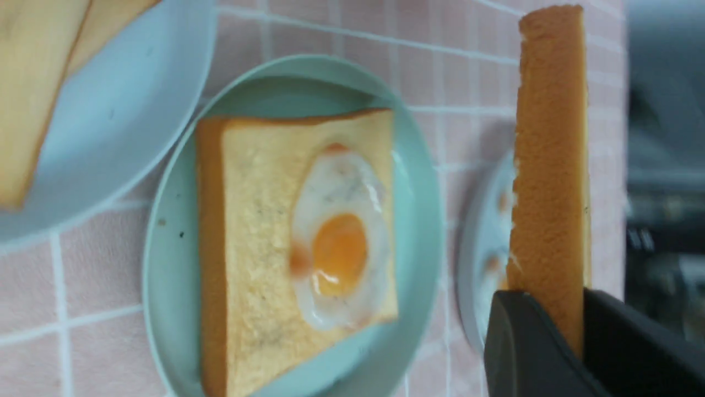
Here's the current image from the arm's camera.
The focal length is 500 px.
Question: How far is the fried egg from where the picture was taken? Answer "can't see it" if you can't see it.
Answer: About 22 centimeters.

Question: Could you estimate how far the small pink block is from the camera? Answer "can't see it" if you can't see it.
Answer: can't see it

